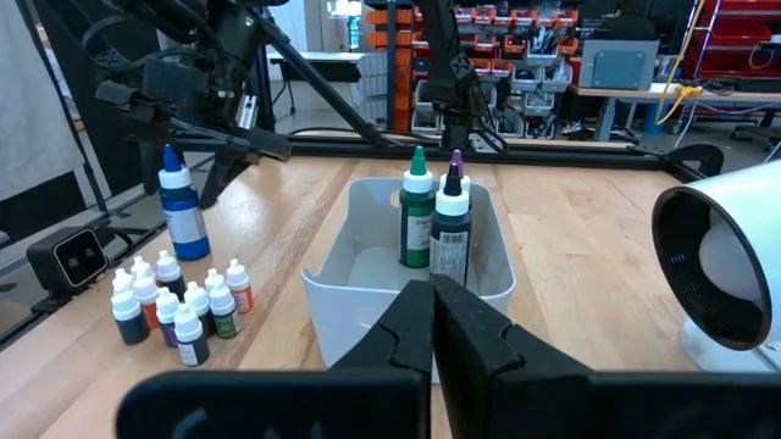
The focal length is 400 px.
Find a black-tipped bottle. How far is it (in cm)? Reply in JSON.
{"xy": [452, 218], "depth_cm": 32.4}
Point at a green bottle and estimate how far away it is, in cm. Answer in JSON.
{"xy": [416, 195], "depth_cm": 36.5}
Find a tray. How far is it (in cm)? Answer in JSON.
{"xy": [354, 294], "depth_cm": 23.5}
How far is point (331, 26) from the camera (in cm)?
399.5
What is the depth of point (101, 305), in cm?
34.9
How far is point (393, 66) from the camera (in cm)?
244.6
